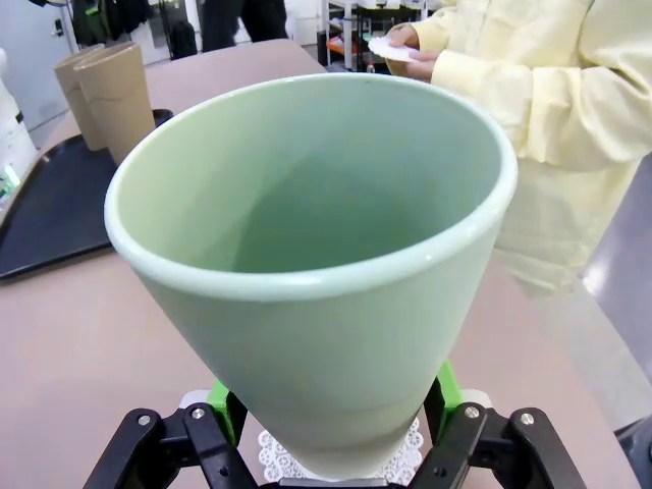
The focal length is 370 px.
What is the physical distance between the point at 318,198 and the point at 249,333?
0.071 metres

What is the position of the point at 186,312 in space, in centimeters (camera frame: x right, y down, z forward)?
(-2.4, 0.9, 5.9)

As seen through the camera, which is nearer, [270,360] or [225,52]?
[270,360]

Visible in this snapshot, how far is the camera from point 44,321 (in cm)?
26.8

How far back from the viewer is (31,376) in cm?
22.8

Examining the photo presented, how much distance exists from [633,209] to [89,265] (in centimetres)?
256.2

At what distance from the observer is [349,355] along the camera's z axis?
0.204 feet

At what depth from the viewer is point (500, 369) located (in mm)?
228

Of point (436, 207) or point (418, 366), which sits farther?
point (436, 207)

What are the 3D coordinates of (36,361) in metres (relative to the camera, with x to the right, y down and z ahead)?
(-0.253, 0.091, 0.239)

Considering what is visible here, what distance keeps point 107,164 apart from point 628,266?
6.765 ft

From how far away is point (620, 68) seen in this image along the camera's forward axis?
28.8 cm

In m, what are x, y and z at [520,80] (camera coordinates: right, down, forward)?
(0.223, -0.204, 0.354)

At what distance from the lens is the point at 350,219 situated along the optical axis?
0.124 meters

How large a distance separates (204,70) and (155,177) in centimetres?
78.9

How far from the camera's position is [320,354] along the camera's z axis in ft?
0.200

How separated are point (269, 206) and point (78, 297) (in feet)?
0.911

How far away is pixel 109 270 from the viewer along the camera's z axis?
30.9cm

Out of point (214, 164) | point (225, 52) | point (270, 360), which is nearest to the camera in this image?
point (270, 360)

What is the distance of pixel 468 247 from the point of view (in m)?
0.056

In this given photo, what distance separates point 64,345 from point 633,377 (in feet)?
5.449

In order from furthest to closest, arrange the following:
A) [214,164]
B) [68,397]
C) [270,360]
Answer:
[68,397]
[214,164]
[270,360]

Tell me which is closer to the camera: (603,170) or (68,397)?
(68,397)
